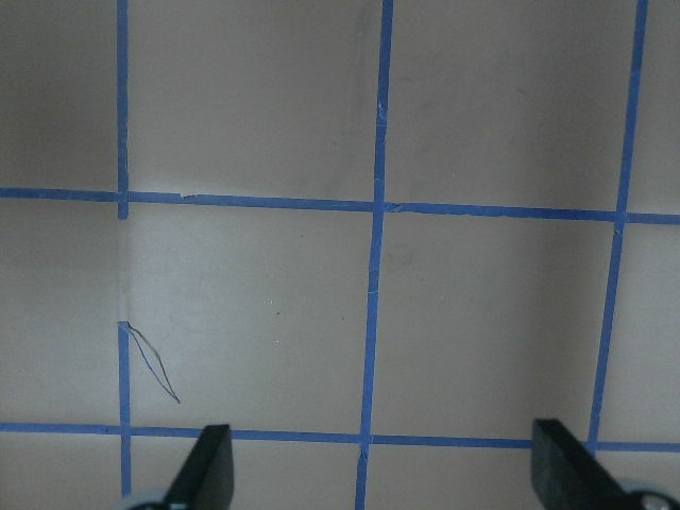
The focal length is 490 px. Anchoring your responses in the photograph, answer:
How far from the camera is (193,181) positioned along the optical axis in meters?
0.473

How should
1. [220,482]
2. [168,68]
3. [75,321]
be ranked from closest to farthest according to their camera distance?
[220,482] < [168,68] < [75,321]

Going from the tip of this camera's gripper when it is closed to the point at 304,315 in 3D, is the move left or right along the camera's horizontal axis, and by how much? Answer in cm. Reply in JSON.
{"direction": "left", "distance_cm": 4.9}

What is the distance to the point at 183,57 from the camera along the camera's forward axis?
1.496 ft

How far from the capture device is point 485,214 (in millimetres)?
481

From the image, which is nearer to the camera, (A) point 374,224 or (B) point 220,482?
(B) point 220,482

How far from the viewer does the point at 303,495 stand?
52.3 centimetres

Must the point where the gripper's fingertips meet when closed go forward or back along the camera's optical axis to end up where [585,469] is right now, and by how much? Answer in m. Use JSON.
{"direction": "back", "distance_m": 0.045}

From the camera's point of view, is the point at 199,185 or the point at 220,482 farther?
the point at 199,185

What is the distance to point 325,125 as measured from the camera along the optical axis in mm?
467

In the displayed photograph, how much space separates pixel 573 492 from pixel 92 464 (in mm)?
532

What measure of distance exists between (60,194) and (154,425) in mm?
248

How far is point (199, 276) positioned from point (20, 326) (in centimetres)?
18.7

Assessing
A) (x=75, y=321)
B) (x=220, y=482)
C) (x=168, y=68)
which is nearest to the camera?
(x=220, y=482)

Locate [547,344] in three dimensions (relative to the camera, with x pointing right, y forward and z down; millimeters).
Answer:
(208, 501, 91)

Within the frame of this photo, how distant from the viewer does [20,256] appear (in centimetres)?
48.1

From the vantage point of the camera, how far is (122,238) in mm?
480

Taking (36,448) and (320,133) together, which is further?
(36,448)

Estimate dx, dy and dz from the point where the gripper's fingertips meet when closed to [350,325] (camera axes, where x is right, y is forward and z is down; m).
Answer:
(-0.004, 0.336, 0.013)

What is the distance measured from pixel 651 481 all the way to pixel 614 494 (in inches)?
20.94

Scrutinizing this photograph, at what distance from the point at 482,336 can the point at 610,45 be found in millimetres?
301

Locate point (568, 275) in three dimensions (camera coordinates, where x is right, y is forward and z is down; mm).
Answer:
(225, 491, 20)

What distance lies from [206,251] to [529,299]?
0.323 metres

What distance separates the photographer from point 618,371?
506mm

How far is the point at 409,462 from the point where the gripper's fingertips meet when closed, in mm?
397

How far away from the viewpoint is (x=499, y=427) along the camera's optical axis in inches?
20.21

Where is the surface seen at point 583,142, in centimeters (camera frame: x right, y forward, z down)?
(23.1, 47.2, -10.7)
